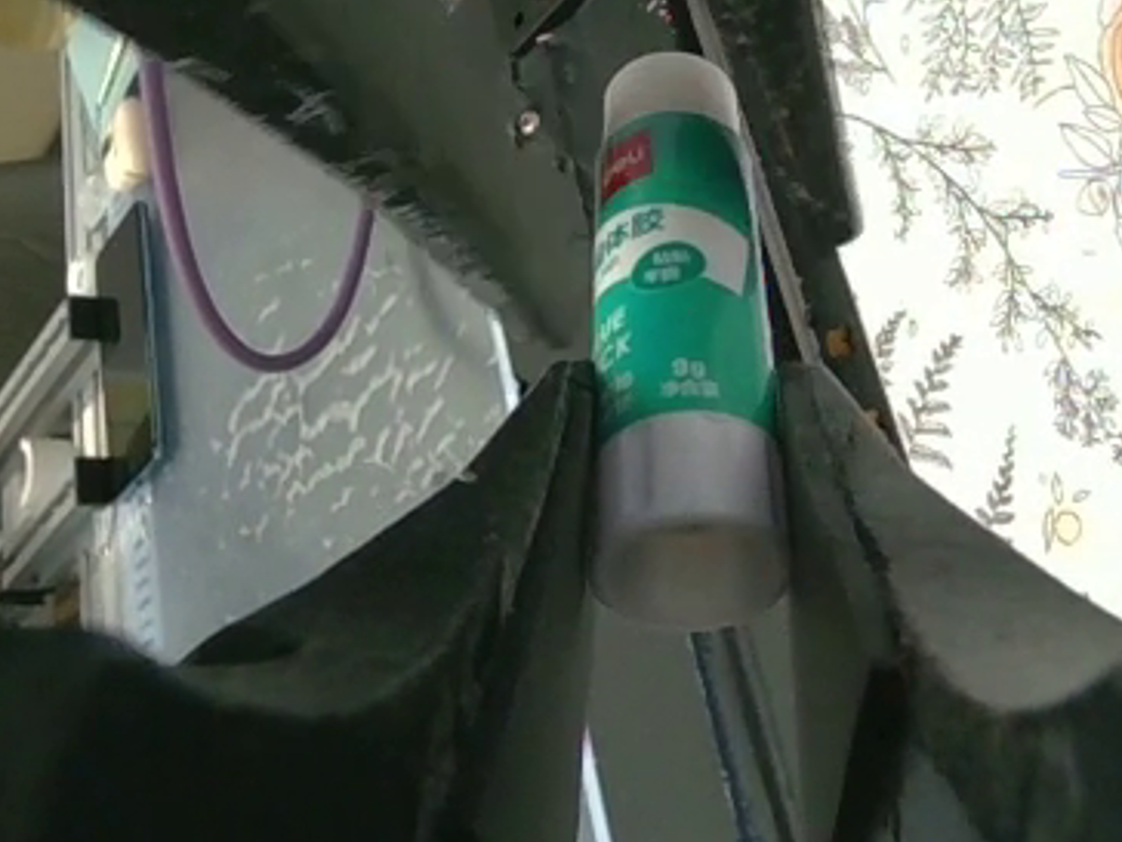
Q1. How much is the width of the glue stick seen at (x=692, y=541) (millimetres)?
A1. 19 millimeters

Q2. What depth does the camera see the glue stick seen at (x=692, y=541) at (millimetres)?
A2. 122 millimeters

